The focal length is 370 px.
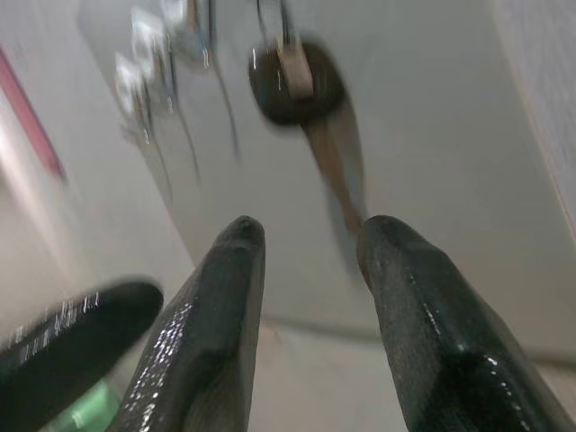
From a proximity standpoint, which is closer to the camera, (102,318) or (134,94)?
(102,318)

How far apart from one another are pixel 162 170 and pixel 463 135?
24.2 cm

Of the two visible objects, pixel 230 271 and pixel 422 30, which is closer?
pixel 230 271

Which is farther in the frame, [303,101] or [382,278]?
[303,101]

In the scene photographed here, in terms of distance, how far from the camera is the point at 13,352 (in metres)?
0.113

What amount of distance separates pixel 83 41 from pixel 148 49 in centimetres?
14.8

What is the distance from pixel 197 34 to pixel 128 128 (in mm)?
163

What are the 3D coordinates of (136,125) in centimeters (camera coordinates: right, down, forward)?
(-12.5, -7.1, 29.6)

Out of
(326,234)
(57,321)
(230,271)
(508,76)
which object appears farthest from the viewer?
(326,234)

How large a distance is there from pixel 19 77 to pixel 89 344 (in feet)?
2.119

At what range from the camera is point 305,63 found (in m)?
0.124

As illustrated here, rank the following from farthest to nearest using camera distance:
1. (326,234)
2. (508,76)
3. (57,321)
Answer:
(326,234), (57,321), (508,76)

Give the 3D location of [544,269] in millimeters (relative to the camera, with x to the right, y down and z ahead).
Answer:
(71, 16, 99)

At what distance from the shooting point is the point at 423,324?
0.203 feet

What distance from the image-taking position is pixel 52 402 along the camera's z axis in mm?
116

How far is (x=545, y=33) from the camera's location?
0.265ft

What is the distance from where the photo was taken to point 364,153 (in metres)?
0.130

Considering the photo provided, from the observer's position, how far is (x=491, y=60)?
9.0 centimetres

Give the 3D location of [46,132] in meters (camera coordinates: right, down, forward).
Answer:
(-0.403, -0.131, 0.595)

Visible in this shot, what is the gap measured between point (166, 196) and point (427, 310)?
274 mm

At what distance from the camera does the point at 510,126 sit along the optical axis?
9.2 cm

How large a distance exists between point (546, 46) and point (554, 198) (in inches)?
1.45

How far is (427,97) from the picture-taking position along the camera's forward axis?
4.09 inches
